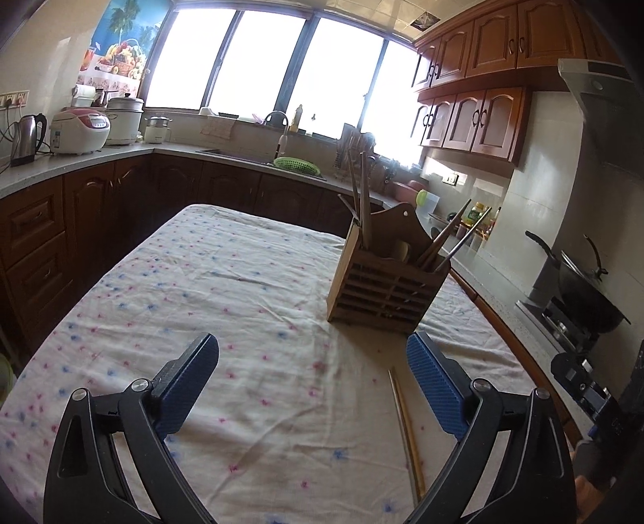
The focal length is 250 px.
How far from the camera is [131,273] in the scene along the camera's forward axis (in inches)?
11.47

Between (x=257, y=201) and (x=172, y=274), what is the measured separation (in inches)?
42.67

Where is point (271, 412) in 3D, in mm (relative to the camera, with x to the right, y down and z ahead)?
(-34, 134, 195)

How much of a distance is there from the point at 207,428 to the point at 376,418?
0.165 metres

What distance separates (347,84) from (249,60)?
852 millimetres

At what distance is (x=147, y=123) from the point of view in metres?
1.241

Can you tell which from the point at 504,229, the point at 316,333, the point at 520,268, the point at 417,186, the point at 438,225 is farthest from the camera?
the point at 417,186

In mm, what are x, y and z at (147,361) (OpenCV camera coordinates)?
(-159, 94, 192)

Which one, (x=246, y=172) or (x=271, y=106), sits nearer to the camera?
(x=246, y=172)

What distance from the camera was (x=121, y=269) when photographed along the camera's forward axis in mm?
290

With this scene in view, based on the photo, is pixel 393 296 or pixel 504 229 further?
pixel 504 229

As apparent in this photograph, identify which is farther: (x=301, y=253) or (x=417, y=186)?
(x=417, y=186)

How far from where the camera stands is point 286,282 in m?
0.405

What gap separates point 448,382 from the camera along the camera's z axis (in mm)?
70

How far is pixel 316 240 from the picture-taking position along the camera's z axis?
600 millimetres

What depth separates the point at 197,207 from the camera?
22.76 inches

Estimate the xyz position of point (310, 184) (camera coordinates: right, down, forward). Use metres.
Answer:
(0.003, -0.444, 1.323)

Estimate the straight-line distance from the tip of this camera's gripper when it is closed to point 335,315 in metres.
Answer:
0.220

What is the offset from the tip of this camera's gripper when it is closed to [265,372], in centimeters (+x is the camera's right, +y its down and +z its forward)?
(-4.5, 7.6, 10.6)

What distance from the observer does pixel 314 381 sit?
0.244 meters

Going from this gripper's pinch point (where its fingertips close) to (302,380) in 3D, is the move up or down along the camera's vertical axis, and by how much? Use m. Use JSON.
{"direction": "down", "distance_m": 0.086}

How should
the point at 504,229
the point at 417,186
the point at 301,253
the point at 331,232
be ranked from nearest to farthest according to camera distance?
1. the point at 301,253
2. the point at 504,229
3. the point at 331,232
4. the point at 417,186

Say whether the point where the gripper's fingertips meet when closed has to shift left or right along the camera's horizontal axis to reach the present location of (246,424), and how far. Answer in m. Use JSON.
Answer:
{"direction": "left", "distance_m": 0.054}

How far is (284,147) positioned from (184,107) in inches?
40.79

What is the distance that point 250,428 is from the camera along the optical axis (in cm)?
17.4

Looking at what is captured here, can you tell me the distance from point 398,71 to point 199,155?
71.20 inches

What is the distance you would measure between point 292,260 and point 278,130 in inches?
59.47
